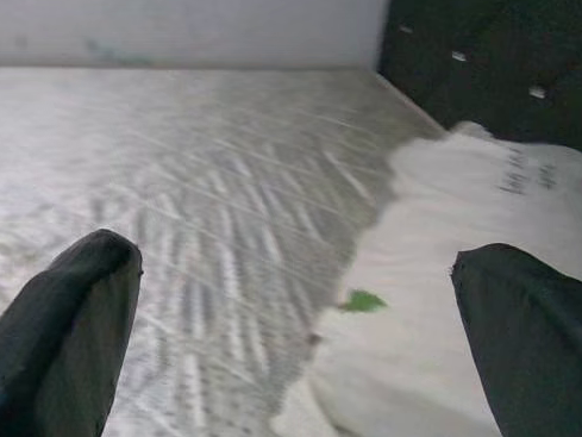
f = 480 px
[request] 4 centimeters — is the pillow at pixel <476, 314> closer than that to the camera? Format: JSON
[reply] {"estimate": false}
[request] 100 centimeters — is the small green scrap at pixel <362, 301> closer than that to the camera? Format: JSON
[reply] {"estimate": true}
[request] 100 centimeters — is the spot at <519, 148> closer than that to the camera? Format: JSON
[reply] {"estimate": true}
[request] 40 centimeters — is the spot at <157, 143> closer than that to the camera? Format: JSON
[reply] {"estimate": false}
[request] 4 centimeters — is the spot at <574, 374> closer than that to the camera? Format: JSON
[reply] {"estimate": false}
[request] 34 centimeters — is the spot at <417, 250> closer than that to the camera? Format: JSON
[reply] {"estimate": false}
